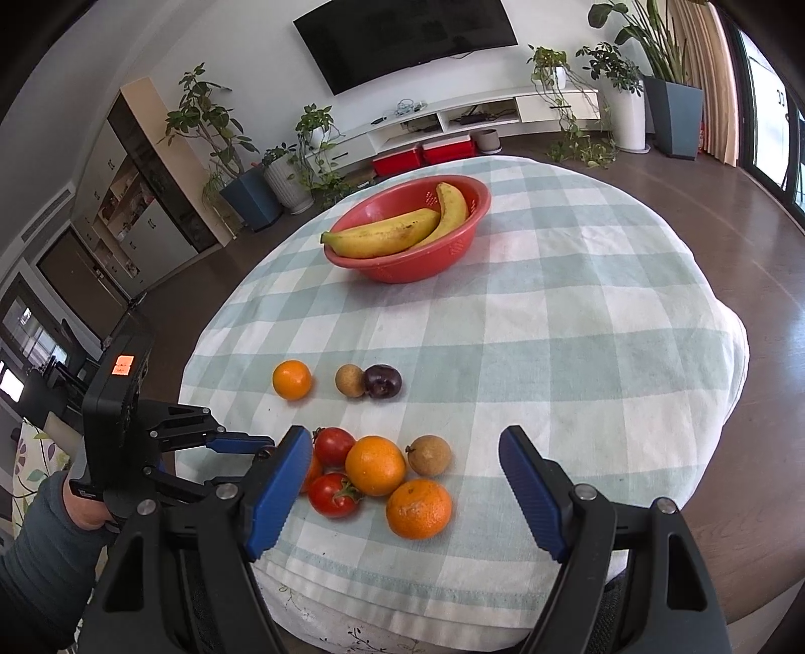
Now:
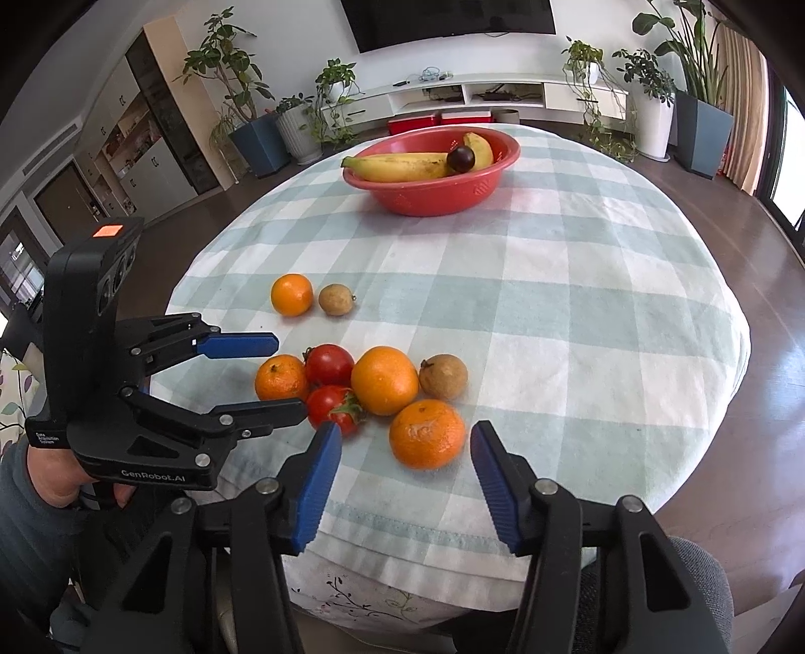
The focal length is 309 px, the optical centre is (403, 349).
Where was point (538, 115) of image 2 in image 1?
[516, 131]
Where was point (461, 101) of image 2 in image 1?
[439, 129]
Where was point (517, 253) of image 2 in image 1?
[497, 312]
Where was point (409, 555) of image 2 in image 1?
[412, 608]
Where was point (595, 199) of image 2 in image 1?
[573, 231]
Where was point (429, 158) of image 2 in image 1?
[403, 222]
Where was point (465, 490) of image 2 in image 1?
[458, 551]
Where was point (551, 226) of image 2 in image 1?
[529, 274]
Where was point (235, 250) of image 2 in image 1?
[236, 328]
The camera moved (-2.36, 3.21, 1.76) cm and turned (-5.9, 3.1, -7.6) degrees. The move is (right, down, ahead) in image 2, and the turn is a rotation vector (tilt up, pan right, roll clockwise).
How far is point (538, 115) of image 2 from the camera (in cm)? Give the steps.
Same point in image 1: (516, 131)
Lens distortion: too large to triangulate
Depth by eye ≈ 155.9 cm
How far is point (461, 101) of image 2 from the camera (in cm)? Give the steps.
Same point in image 1: (439, 129)
Lens distortion: too large to triangulate
Depth by eye ≈ 151.1 cm
